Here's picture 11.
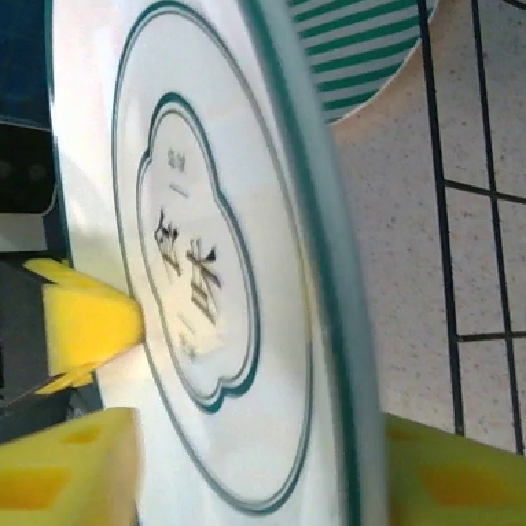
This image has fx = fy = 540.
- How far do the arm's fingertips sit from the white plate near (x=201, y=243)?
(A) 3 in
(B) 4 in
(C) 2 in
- (C) 2 in
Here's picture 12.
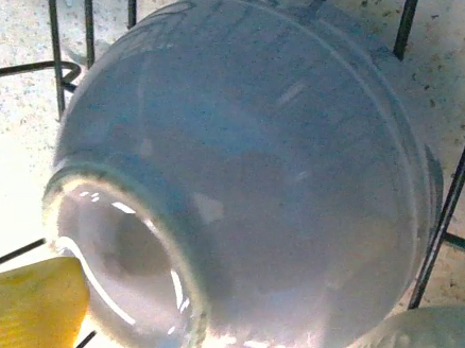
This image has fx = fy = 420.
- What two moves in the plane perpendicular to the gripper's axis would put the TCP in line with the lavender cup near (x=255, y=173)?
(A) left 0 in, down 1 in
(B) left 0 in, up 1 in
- (B) left 0 in, up 1 in
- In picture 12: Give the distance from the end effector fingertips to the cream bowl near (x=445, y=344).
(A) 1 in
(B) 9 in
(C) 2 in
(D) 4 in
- (C) 2 in
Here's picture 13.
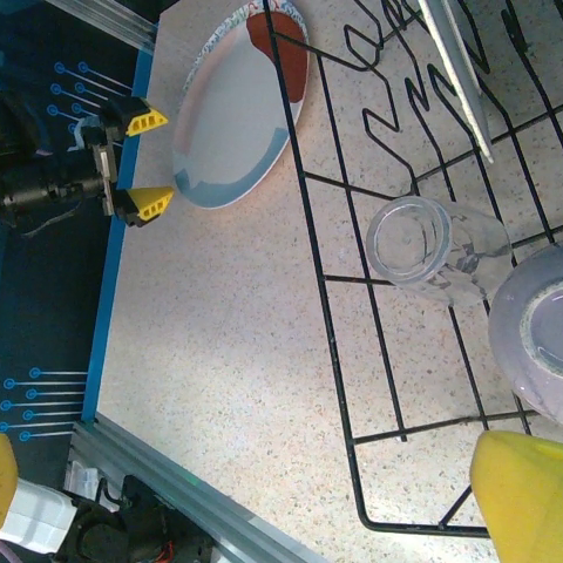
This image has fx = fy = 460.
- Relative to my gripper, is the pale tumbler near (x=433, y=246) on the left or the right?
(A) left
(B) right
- (B) right
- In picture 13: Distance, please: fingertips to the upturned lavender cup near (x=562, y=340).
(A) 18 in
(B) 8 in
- (B) 8 in
